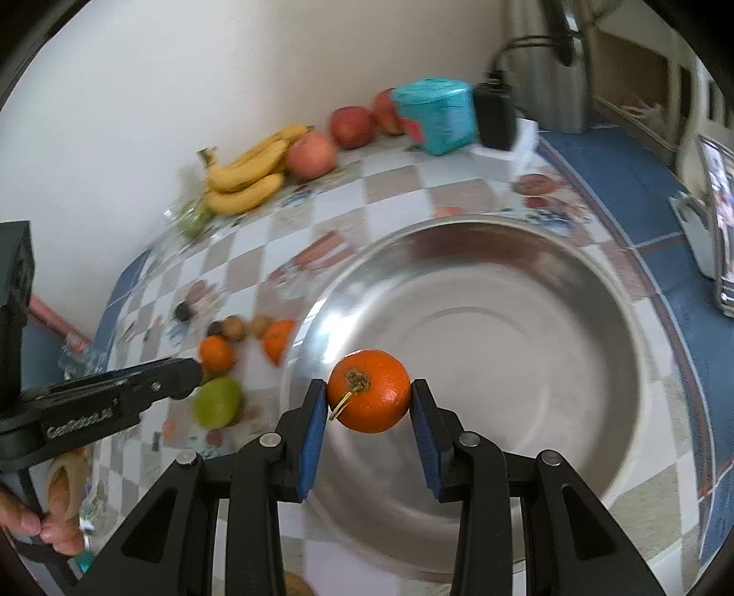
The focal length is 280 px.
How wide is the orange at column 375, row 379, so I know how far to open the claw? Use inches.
1.3 in.
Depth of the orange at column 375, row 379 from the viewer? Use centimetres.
10.7 cm.
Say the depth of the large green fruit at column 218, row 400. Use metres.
0.204 m.
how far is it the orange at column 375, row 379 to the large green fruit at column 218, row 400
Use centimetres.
16.6 cm.
